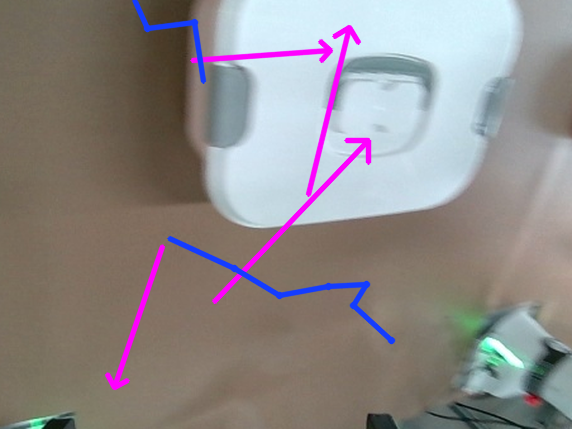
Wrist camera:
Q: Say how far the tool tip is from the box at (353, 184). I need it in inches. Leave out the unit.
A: 14
